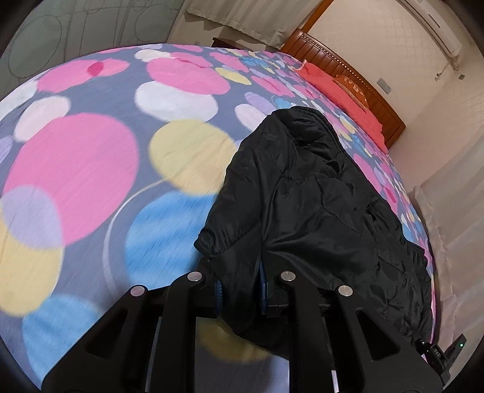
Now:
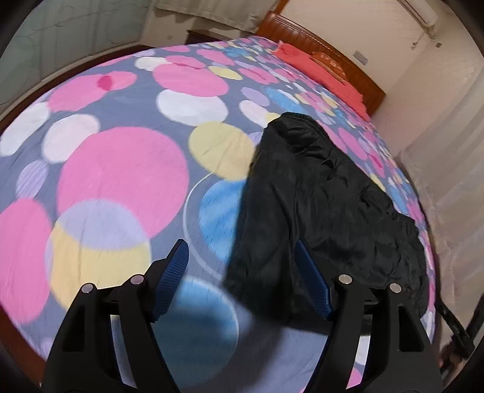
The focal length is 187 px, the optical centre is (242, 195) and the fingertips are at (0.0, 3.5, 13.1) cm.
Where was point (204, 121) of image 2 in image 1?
[182, 118]
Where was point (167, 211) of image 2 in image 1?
[93, 218]
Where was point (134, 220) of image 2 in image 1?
[56, 219]
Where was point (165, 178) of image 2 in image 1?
[106, 177]
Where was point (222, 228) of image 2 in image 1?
[155, 256]
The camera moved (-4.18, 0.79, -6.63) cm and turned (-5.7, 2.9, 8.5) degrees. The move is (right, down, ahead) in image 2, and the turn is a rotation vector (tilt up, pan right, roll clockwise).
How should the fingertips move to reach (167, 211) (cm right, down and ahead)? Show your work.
Same point in image 1: (93, 218)
Lens distortion: too large to triangulate
Depth by eye: about 16.7 cm
Right of the camera: about -7.2 cm
Down from the camera: about 1.6 cm
From the fingertips = (right, down, depth) - fingertips = (-7.2, 1.6, 16.7) - (0.0, 3.5, 13.1) = (-7.2, -1.9, 3.6) cm
Between the fingers? no
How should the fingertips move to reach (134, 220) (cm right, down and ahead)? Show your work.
Same point in image 1: (56, 219)
Lens distortion: too large to triangulate
Depth by eye: about 14.7 cm
Right of the camera: about -9.8 cm
Down from the camera: about 2.3 cm
From the fingertips = (right, down, depth) - fingertips = (-9.8, 2.3, 14.7) - (0.0, 3.5, 13.1) = (-9.8, -1.2, 1.6) cm
Between the fingers? no
